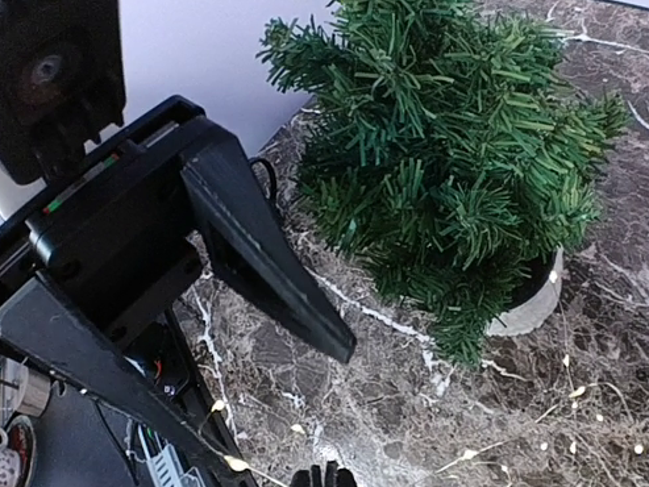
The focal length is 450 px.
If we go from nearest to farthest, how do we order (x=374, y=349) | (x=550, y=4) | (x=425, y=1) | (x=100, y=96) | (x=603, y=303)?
(x=100, y=96) → (x=425, y=1) → (x=603, y=303) → (x=374, y=349) → (x=550, y=4)

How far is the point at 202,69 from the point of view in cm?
65.4

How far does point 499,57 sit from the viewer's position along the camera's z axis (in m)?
0.160

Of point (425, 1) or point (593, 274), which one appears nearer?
point (425, 1)

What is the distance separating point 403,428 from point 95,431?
1.576 ft

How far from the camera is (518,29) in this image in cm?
16.5

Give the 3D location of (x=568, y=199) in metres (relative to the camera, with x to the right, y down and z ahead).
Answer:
(0.108, -0.020, 0.179)

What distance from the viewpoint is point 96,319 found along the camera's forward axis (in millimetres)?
148

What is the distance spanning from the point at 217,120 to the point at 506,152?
613 millimetres

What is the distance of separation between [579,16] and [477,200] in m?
0.488

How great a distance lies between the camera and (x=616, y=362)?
10.88 inches

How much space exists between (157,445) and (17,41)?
0.534 metres

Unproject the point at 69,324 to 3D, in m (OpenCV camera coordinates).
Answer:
(-0.067, 0.021, 0.104)

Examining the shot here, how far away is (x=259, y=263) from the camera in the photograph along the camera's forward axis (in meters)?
0.128

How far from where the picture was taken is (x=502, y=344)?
338mm

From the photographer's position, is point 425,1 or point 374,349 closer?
point 425,1

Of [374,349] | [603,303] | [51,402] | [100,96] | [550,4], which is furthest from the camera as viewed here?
[51,402]

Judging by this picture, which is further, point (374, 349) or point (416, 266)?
point (374, 349)

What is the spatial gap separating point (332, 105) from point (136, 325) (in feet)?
0.389

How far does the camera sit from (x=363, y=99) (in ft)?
0.557

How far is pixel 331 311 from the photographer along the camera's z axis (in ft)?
0.424

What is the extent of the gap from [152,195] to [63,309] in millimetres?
45

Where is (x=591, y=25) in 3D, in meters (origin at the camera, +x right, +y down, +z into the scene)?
(0.333, -0.275, 0.452)
